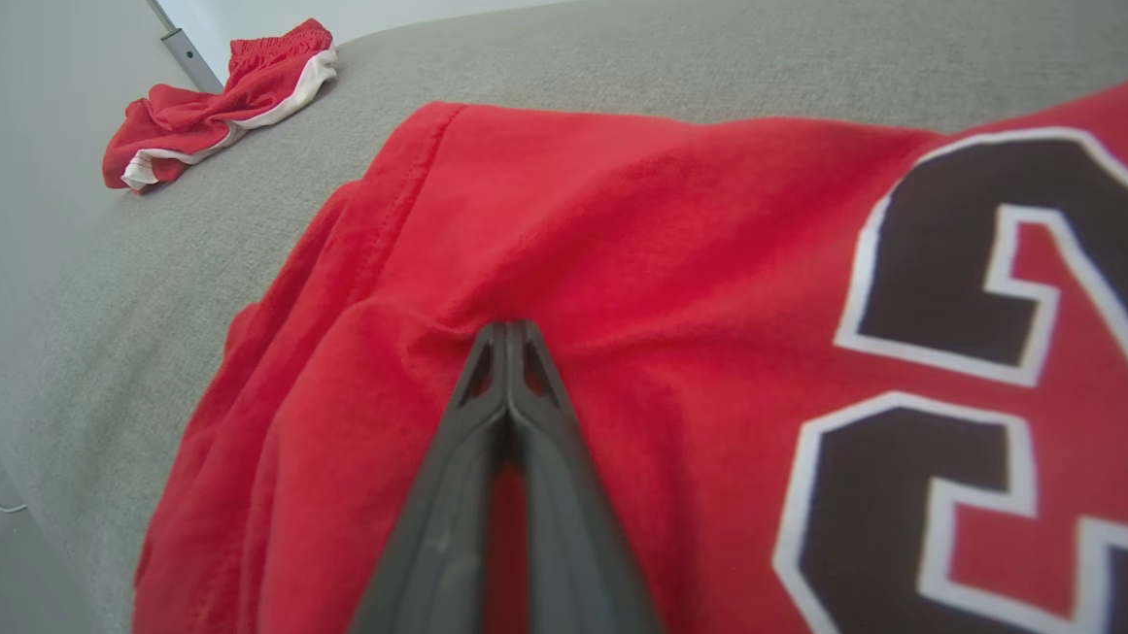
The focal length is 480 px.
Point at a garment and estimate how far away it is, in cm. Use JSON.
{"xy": [182, 122], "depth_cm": 32.0}
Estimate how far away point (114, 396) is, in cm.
20.2
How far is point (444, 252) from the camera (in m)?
0.122
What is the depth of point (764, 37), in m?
0.205
